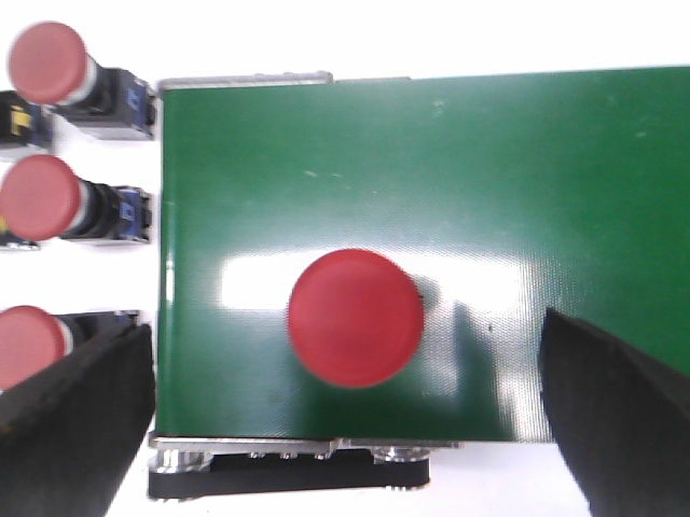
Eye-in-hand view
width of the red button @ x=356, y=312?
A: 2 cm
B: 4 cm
B: 4 cm
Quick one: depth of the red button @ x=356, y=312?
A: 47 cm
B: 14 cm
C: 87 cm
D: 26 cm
B: 14 cm
